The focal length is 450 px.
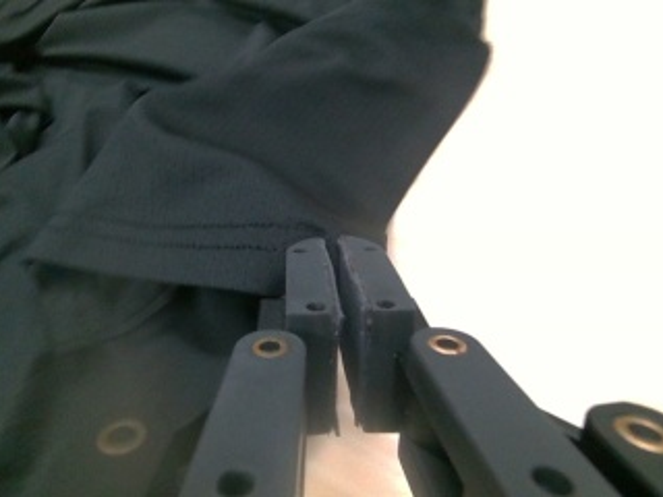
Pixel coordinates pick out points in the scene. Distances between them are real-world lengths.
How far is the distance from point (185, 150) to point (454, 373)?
12.8 centimetres

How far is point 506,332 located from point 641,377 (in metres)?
0.038

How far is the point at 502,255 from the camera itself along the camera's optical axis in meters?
0.167

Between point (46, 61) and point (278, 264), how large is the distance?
8.93 inches

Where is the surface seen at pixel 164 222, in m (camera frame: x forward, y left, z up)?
(0.141, 0.054, 0.008)

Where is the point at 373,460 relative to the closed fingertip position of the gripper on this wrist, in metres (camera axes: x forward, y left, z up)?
(0.011, -0.013, -0.052)

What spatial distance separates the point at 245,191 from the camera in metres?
0.148

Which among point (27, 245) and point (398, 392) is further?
point (27, 245)

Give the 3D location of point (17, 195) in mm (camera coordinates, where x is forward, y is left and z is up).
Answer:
(177, 132, 22)

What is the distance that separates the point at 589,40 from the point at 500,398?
0.216m

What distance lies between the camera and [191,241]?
13.6 centimetres

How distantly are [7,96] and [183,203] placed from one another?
5.89 inches

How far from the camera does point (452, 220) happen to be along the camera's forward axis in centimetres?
17.5

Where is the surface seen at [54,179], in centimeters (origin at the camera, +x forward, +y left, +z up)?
(18.2, 11.9, 3.0)

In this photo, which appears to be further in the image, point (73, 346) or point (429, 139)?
point (429, 139)

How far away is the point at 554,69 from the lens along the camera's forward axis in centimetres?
20.8

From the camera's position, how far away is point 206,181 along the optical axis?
0.151 metres

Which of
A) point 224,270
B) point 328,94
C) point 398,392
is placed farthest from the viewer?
point 328,94

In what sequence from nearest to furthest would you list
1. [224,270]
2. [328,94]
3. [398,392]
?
[398,392], [224,270], [328,94]

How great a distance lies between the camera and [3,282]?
0.520 feet

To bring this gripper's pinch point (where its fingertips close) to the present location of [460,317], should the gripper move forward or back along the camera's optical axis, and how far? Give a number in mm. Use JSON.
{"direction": "forward", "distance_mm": 41}

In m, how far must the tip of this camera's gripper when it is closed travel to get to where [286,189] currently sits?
0.053

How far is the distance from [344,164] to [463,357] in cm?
11.3

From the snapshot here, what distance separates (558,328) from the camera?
0.152 m

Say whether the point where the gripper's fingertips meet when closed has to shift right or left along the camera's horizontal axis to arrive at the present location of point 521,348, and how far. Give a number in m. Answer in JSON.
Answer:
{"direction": "right", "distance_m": 0.061}

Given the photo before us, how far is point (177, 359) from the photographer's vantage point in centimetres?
13.6

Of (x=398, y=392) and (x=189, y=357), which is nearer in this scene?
(x=398, y=392)
